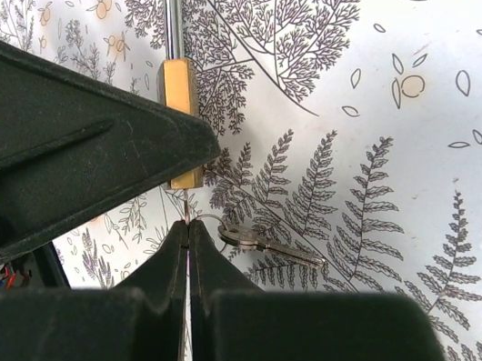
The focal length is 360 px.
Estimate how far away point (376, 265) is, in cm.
13.3
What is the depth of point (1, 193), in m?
0.102
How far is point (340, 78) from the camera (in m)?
0.137
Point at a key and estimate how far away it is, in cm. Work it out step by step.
Position in the image: (240, 236)
Edges: (219, 228), (317, 268)
Span in pixels = √((317 - 219)² + (268 - 228)²) = 106 px
Real span ≈ 4.8 cm
Depth = focal length · real span / span in pixels = 360 · 4.8 / 106 = 16.3 cm
